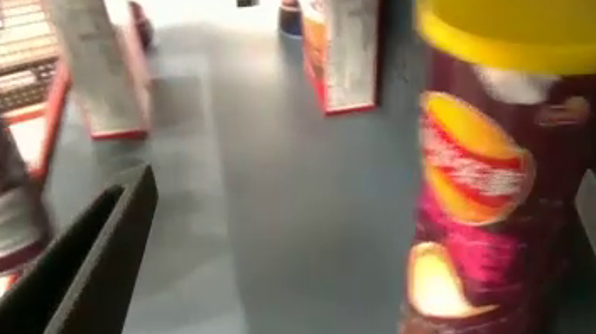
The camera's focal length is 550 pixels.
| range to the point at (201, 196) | 446 millimeters |
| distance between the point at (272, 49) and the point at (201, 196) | 241 millimeters |
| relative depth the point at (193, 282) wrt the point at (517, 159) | 191 millimeters |
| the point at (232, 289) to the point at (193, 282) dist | 28 millimeters |
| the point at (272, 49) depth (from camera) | 625 millimeters |
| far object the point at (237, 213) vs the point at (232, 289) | the point at (237, 213) |
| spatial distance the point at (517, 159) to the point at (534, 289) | 76 millimeters |
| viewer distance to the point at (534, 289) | 229 millimeters |
